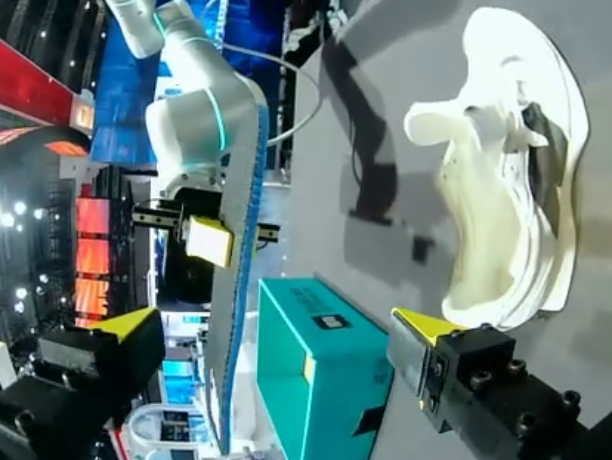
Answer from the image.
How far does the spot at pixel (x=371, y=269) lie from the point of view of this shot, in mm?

534 mm

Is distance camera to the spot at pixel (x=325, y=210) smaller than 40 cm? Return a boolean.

false

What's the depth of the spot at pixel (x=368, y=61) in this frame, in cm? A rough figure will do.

53 cm

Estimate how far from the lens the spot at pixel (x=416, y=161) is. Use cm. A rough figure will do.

42 cm

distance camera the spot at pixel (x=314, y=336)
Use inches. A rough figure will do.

18 in

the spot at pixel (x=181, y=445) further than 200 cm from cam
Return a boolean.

true

